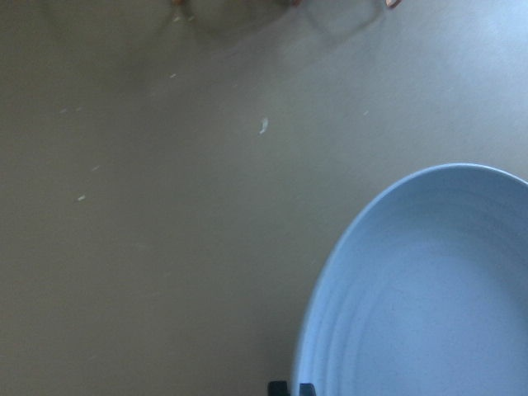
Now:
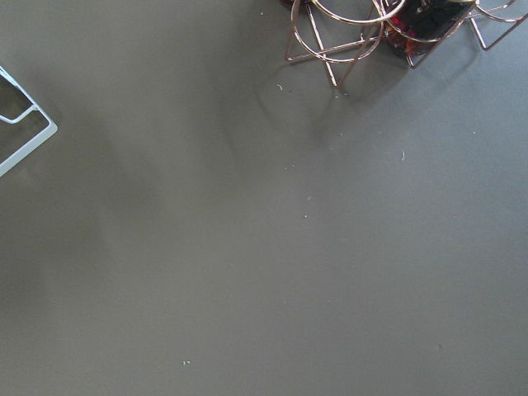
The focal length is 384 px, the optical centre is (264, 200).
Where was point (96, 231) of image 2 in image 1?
out of view
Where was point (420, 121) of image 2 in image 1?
[297, 80]
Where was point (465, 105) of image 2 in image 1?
[360, 72]
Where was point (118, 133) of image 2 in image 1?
out of view
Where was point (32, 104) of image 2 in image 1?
out of view
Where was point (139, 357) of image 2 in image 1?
out of view
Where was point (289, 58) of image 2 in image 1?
out of view
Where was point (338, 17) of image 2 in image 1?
out of view
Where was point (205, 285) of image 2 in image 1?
out of view
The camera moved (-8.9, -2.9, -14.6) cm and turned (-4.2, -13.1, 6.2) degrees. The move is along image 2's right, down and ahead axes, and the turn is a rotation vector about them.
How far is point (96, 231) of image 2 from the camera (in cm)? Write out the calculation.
Same point in image 1: out of view, so can't triangulate
Depth by eye ~ 36.3 cm
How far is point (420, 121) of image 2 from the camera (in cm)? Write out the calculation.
Same point in image 1: (297, 80)
Lens distortion: small
Corrected for the turn = (297, 80) rotated by (4.2, 13.1, -6.2) degrees = (375, 34)
Parallax in y = 34 - 121 = -87 px
Pixels from centre = 34 - 200 = -166 px
Depth = (focal length * move down - pixels from centre * move ahead) / parallax = (384 * (-2.9) - (-166) * (-14.6)) / (-87) = (-1113.6 - 2423.6) / (-87) = -3537.2 / (-87) = 40.7 cm
